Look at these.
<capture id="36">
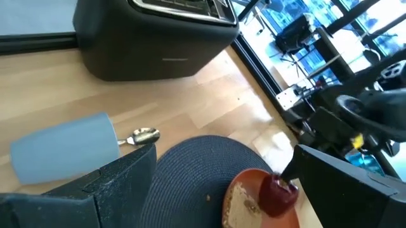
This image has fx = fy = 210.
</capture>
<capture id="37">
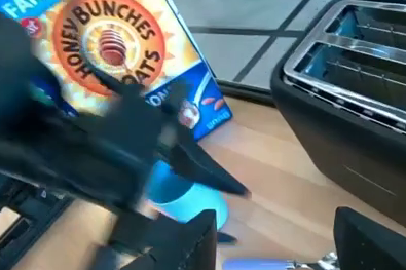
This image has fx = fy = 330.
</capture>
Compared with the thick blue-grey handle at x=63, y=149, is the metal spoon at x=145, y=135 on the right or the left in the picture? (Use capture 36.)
Right

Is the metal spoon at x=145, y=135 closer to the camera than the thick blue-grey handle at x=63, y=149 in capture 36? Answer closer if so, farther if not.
Farther

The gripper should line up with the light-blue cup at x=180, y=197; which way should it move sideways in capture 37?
Left

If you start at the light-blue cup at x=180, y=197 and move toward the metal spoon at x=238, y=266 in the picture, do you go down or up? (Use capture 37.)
Down

